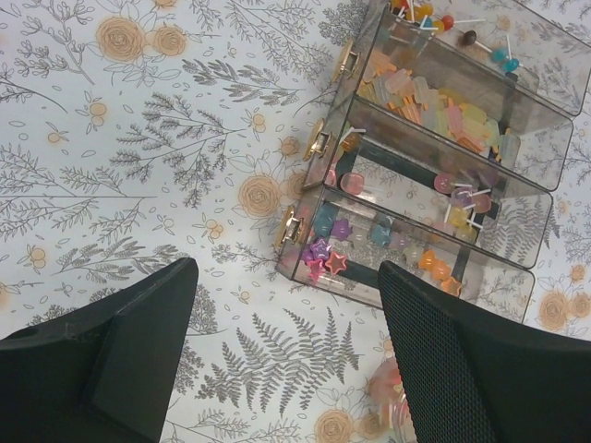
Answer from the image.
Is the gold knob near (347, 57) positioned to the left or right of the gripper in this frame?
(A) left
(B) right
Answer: B
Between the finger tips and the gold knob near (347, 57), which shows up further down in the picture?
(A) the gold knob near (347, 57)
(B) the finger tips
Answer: B
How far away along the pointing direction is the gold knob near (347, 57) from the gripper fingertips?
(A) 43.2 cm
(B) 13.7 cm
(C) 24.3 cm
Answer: C
